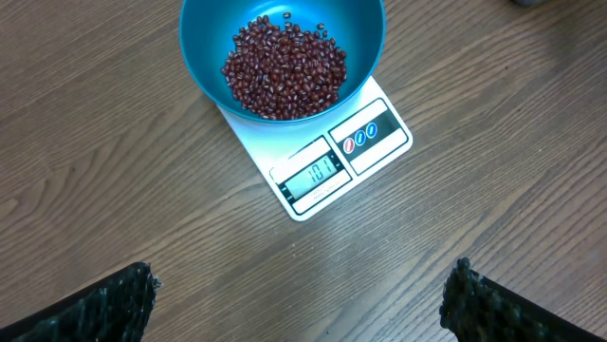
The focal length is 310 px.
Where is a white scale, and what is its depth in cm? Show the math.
Location: (317, 156)
Edges: (258, 166), (378, 87)
Size in pixels = √((378 − 258)² + (166 − 87)²) = 144 px
Real size ≈ 15.0 cm
Distance = focal length × real size / size in pixels = 310 × 15.0 / 144 = 32.3 cm
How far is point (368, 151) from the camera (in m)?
0.318
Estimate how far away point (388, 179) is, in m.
0.331
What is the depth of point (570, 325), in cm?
6.1
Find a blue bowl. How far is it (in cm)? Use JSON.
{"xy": [353, 18], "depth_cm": 29.2}
